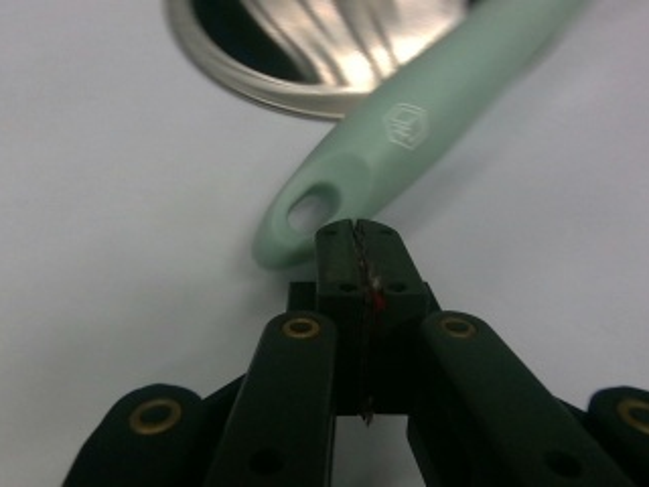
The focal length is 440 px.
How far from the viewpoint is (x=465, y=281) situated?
111 mm

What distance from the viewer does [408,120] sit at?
4.45 inches

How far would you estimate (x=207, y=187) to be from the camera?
0.414 feet

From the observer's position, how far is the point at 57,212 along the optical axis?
12.5 cm

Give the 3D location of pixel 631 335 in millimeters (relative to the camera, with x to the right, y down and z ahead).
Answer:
(71, 21, 104)

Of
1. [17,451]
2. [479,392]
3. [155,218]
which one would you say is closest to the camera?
[479,392]

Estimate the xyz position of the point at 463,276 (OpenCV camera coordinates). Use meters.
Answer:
(0.035, 0.008, 0.112)

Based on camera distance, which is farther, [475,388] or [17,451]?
[17,451]

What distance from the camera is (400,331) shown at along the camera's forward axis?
74 millimetres

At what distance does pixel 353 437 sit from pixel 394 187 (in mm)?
58

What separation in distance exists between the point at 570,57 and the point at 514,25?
0.098 ft

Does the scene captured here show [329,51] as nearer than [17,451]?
No

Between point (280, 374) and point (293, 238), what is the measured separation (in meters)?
0.044

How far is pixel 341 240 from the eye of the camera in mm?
90

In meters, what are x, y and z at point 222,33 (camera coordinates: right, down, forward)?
(-0.034, -0.069, 0.144)

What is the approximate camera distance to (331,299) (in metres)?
0.074

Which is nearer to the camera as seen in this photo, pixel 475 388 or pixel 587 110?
pixel 475 388

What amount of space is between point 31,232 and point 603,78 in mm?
176

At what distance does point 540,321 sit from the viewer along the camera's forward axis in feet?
0.348

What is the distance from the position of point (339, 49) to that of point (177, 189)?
2.63 inches

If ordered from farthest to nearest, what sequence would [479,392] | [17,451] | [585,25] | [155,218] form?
[585,25]
[155,218]
[17,451]
[479,392]

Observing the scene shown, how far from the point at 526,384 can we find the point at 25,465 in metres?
0.108

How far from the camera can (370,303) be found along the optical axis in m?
0.074
